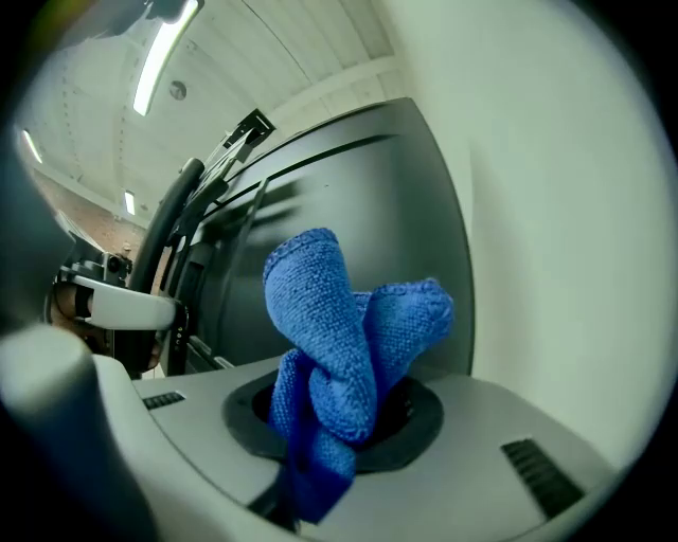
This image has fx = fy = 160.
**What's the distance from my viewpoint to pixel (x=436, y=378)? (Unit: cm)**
~6.0 cm

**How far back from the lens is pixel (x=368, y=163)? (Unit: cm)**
~17.6 cm

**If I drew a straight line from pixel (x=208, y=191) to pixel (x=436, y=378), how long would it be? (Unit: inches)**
~12.0 in

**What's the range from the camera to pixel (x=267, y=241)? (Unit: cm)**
~20.2 cm

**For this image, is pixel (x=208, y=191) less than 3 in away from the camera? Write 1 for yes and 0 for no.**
0

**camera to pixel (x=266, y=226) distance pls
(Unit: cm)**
~21.7 cm

